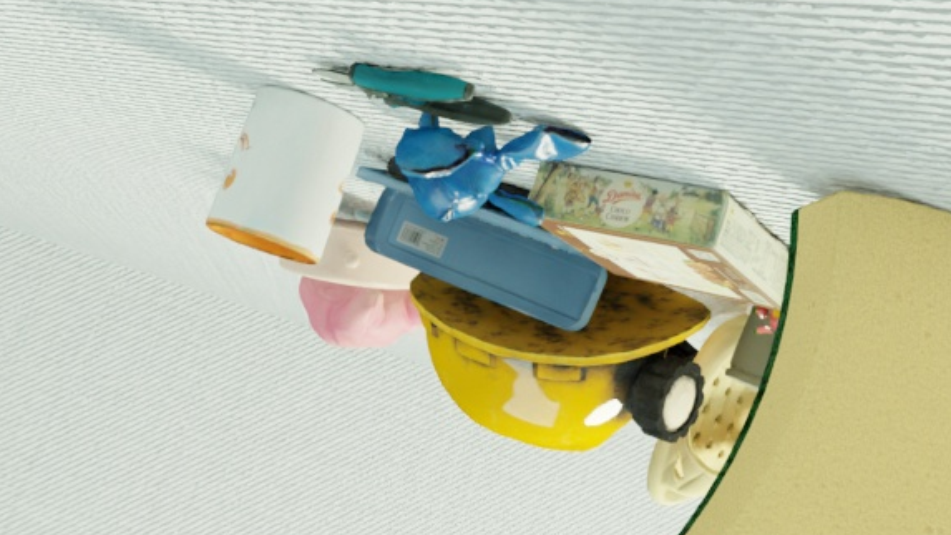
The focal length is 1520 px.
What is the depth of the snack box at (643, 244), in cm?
104.2
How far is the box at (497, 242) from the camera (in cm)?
115.8
